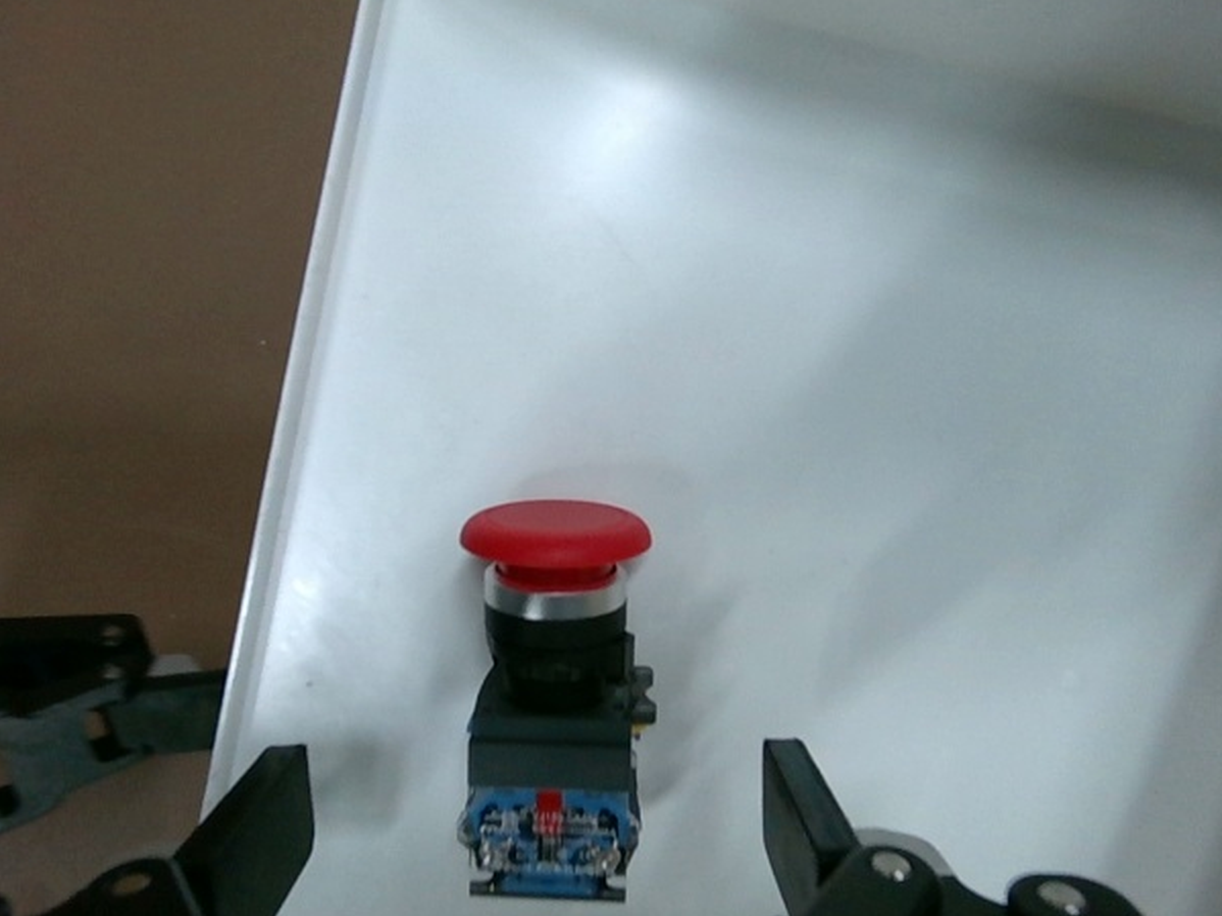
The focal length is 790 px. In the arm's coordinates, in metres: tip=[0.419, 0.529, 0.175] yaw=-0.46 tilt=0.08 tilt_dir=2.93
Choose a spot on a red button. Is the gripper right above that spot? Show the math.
Red button: pixel (549, 547)
Where the gripper would land: (554, 687)
Gap right in the picture: about -0.002 m
Gap up in the picture: about 0.035 m
Picture right, in the arm's axes = (cos(yaw), sin(yaw)) = (cos(-0.46), sin(-0.46)) = (0.896, -0.444)
Picture up, in the arm's axes = (-sin(yaw), cos(yaw)) = (0.444, 0.896)
Move = gap right * picture right + gap up * picture up = -0.002 * (0.896, -0.444) + 0.035 * (0.444, 0.896) = (0.014, 0.032) m
Target = tip + move = (0.419, 0.529) + (0.014, 0.032) = (0.433, 0.561) m
Length of the move = sqrt(0.014^2 + 0.032^2) = 0.035 m
Lined up (within 0.02 m)? 0.035 >= 0.02, so no
